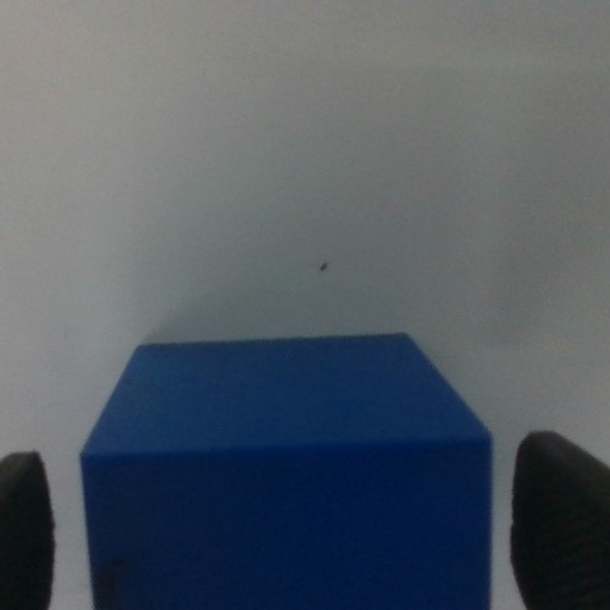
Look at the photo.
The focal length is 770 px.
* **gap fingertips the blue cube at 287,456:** 2.4 centimeters
